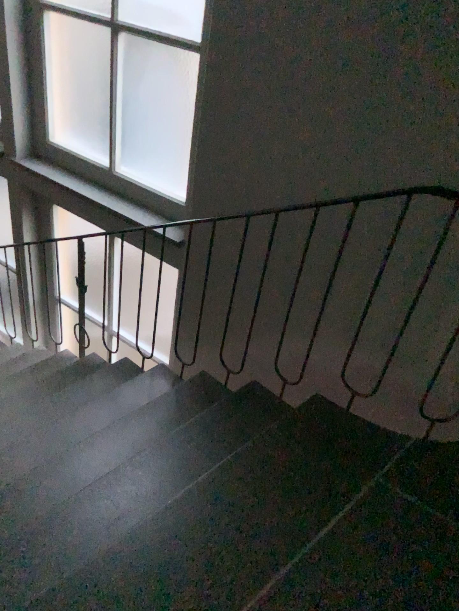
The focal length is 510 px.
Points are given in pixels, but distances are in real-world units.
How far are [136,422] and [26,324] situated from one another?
2.18 metres

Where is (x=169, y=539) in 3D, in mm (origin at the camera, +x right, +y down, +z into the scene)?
(-164, 672, 1417)

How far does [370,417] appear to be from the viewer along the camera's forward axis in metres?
2.43

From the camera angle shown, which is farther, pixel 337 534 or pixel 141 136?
pixel 141 136

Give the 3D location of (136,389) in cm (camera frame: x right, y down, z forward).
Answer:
(-47, 46, 258)

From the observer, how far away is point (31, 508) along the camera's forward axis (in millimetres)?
1714

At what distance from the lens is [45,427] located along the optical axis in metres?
2.37

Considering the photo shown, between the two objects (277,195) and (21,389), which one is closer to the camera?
(277,195)

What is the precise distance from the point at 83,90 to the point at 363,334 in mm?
2285

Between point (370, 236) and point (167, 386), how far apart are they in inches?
47.8

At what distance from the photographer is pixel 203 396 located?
7.66 feet

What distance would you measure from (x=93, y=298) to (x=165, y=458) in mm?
2479

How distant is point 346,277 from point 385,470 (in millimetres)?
834

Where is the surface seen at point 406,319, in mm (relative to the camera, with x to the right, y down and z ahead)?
(628, 74, 1796)

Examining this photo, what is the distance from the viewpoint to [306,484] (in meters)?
1.64

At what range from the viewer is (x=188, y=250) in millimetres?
2770

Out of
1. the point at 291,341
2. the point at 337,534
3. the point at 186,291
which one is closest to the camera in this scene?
the point at 337,534

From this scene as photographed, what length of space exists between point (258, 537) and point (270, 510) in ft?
0.33

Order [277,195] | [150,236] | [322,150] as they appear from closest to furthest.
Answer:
[322,150] → [277,195] → [150,236]

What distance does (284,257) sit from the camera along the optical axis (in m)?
2.36

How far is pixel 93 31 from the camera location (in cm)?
296

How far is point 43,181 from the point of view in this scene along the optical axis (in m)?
3.56

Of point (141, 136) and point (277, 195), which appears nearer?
point (277, 195)
